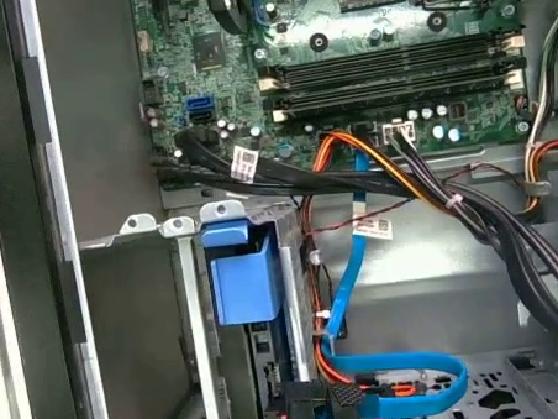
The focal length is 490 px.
Question: does the surface at (73,130) exceed 500 mm in distance from the camera
Answer: no

Question: Please verify whether the lens is less than 440 mm from the surface at (409,317).
Answer: yes

Question: Range to the surface at (217,366) in millimeters? Roughly is fine. Reply in plain English.
Answer: The depth is 200 mm.

Question: Depth of the surface at (54,382) from the viewer in millimeters? Roughly is fine. Reply in plain English.
Answer: It's about 184 mm away.

Question: delta depth the surface at (278,189) vs the surface at (24,333) in millimeters? Roughly is fine. Reply in plain English.
Answer: 83 mm more distance.

Question: How far is it from the surface at (73,130) over to the surface at (278,189) in millimeters? Roughly is fine. Reply in plain English.
Answer: Approximately 106 mm.

Question: What's the z-distance of the surface at (369,399) from the camera in millimeters? Roughly is fine. Reply in plain English.
Answer: 161 mm, roughly.

Question: Determine the distance from the surface at (217,366) to the surface at (24,333). Use millimeters. Roughly is fine. Reply in plain English.
Answer: Roughly 75 mm.

